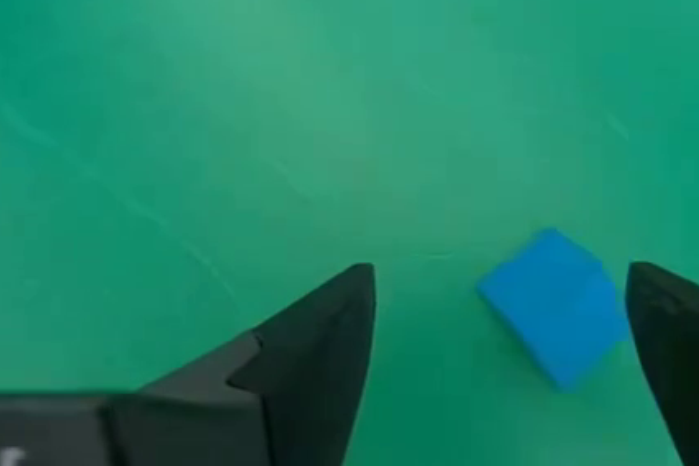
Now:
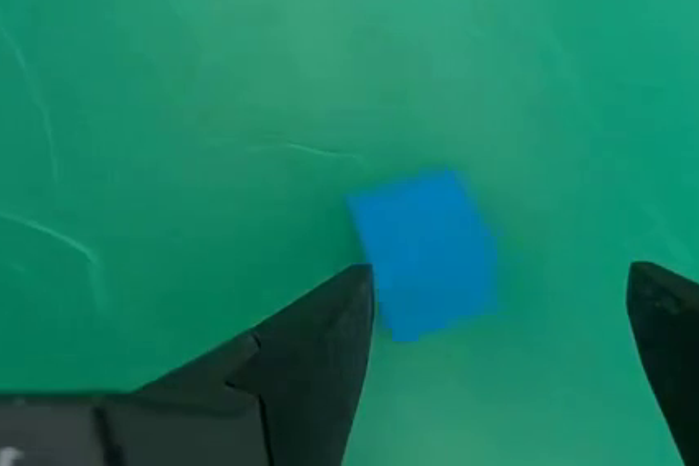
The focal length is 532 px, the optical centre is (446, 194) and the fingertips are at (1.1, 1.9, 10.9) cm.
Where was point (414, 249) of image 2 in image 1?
[547, 304]
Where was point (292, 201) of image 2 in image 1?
[436, 300]
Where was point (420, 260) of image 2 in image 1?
[555, 311]
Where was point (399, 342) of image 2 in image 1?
[557, 392]
